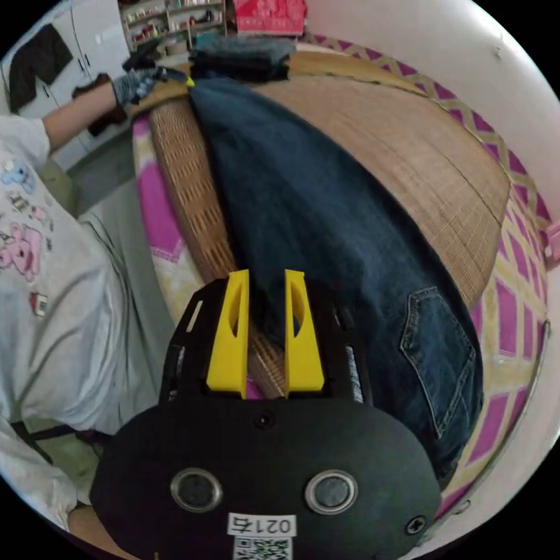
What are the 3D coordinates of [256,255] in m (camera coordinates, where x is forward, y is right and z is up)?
(0.268, -0.034, 0.035)

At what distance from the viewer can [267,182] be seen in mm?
316

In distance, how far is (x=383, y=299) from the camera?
0.847ft

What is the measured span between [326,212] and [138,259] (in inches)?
20.72

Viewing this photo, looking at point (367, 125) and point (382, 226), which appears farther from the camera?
point (367, 125)

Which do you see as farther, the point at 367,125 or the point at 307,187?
the point at 367,125

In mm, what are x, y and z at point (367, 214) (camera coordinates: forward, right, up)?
(322, 165, 121)

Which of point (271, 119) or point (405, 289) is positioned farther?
point (271, 119)

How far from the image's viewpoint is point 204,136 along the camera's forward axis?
381mm

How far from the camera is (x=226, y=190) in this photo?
1.021 feet

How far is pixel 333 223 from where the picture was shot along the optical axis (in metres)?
0.305

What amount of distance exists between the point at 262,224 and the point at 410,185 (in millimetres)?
402

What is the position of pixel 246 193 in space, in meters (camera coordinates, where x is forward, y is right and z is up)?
(0.306, -0.057, 0.152)

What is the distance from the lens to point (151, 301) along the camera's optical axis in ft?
1.418

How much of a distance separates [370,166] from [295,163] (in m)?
0.193

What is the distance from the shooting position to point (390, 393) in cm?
20.1

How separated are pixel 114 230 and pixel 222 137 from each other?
0.483m

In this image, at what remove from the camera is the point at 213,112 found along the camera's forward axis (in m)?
0.387

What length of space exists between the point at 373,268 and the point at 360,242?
0.051m

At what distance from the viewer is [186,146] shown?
0.368m

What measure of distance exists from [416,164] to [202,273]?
25.44 inches
